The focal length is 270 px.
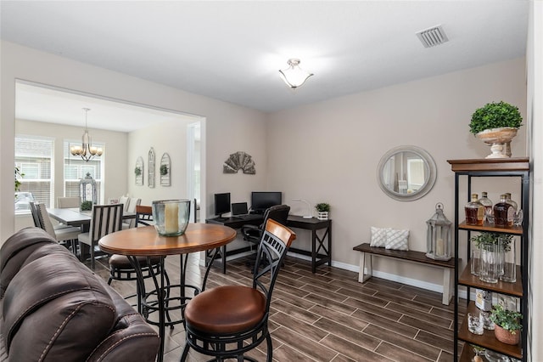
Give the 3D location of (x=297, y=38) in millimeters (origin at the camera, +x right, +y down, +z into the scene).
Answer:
(230, -1265, 2424)

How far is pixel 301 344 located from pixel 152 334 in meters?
1.72

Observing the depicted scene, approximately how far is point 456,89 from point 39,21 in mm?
4176

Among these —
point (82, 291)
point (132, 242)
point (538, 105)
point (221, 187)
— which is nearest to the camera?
point (82, 291)

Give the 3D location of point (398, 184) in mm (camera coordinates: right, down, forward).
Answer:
(1677, 50, 3600)

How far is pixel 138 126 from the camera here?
6633mm

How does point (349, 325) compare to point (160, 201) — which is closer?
point (160, 201)

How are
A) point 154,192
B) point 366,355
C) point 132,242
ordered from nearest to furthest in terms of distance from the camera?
point 132,242, point 366,355, point 154,192

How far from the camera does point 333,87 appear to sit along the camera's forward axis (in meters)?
3.75

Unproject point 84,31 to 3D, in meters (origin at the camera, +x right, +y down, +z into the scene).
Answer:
(-1.62, -1.29, 2.36)

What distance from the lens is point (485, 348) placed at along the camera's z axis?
1.75 m

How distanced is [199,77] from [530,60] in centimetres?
308

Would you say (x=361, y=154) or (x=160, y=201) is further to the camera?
(x=361, y=154)

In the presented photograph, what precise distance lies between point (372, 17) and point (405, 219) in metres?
2.47

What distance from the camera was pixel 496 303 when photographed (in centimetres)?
202

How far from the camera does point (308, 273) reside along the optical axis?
394 cm

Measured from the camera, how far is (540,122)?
1180mm

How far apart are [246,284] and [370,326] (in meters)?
1.62

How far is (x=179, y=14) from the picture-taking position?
2104 millimetres

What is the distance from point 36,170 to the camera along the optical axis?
612 cm

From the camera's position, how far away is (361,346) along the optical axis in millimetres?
2227

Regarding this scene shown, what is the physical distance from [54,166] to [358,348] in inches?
286

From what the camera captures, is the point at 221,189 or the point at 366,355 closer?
the point at 366,355
